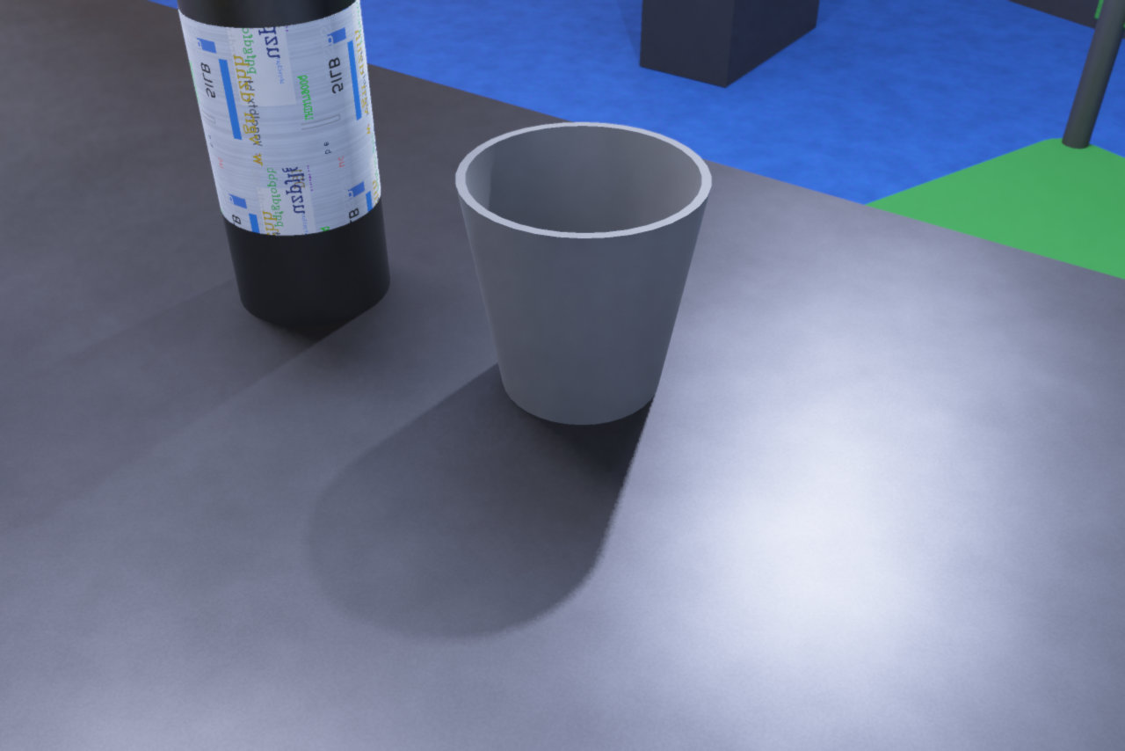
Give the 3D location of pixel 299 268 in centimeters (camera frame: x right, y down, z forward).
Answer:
(-9.7, -3.9, 39.6)

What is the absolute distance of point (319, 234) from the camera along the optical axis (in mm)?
390

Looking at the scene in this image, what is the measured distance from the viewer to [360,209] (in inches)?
15.64

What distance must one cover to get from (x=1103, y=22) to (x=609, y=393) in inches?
38.97

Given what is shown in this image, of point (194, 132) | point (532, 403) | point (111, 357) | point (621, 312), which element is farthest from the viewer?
point (194, 132)

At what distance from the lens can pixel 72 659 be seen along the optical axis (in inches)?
11.26

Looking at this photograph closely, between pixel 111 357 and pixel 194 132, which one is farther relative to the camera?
pixel 194 132

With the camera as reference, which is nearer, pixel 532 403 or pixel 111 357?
pixel 532 403

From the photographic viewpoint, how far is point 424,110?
22.70 inches

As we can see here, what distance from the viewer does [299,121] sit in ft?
1.193

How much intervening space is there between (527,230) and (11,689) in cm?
18.4

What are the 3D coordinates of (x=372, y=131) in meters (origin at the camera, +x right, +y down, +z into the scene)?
(-0.070, -0.090, 0.395)

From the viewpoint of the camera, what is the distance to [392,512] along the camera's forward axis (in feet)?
1.086

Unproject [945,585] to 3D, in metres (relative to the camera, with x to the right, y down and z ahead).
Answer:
(0.109, 0.060, 0.307)

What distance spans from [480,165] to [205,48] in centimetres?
9.8

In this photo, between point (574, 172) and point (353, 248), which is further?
point (353, 248)

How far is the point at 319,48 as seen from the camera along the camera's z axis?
1.162 ft

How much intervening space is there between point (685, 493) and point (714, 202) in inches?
7.73

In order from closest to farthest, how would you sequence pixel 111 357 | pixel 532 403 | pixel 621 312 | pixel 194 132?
pixel 621 312
pixel 532 403
pixel 111 357
pixel 194 132

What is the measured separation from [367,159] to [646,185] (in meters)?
0.103

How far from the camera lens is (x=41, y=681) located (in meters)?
0.281

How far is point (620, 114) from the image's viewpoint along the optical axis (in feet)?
7.820

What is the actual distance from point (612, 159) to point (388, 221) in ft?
0.465
